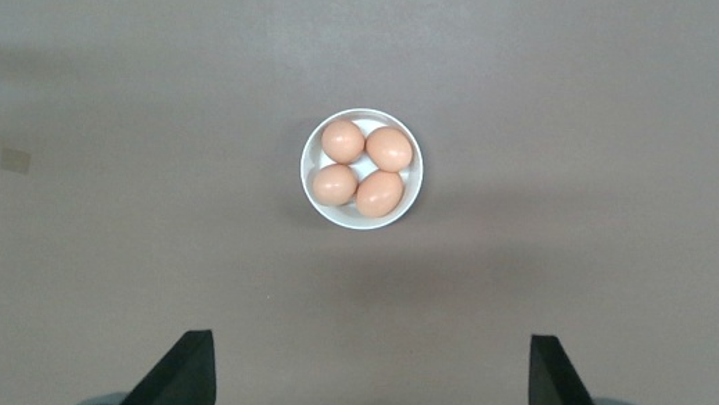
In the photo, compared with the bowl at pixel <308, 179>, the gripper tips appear lower.
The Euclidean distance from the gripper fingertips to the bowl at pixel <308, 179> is 14.8 inches.
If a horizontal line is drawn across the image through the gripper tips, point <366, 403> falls below it.
